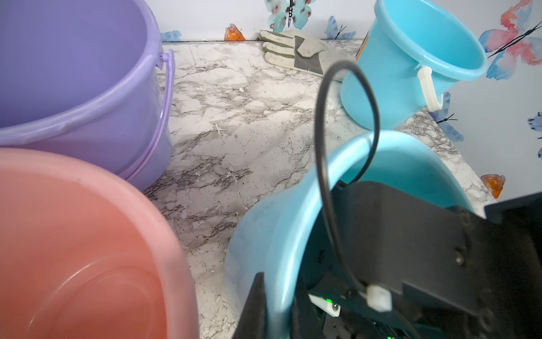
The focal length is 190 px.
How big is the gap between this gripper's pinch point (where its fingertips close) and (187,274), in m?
0.050

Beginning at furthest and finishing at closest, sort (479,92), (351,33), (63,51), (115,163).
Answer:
(351,33)
(479,92)
(63,51)
(115,163)

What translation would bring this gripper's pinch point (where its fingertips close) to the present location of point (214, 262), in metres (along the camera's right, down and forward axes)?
(-0.083, 0.067, 0.172)

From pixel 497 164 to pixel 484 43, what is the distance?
0.292 metres

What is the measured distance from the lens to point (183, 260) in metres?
0.110

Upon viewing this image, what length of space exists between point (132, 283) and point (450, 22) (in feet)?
2.184

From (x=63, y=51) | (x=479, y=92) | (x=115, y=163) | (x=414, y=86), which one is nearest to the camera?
(x=115, y=163)

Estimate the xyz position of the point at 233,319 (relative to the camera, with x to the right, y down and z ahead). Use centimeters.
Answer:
(-5.3, 17.8, 24.6)

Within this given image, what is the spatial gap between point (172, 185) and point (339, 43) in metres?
0.614

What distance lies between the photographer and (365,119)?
423mm

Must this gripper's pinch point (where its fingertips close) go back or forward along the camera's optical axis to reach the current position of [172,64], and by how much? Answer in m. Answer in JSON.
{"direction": "forward", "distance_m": 0.088}

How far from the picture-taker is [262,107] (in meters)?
0.407

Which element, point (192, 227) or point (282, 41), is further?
point (282, 41)

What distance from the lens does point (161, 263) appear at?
0.102 m

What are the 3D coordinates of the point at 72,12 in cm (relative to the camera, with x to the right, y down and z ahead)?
(-21.0, -15.6, 19.9)

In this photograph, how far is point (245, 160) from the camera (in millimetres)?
345

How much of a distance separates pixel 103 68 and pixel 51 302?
0.839ft

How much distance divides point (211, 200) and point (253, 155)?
0.108 meters

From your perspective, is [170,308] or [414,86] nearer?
[170,308]

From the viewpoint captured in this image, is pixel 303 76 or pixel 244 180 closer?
pixel 244 180

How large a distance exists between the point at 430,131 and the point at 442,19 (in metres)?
0.243

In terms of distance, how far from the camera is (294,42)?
0.518 m

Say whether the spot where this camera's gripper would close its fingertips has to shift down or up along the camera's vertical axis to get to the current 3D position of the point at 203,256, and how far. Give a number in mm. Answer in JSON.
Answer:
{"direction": "down", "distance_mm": 60}

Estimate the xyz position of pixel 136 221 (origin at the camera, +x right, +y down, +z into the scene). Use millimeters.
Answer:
(-77, 26, 107)

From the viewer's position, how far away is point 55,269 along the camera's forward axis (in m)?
0.191

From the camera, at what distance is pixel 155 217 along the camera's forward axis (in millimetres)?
111

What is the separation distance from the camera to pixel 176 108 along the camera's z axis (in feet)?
1.162
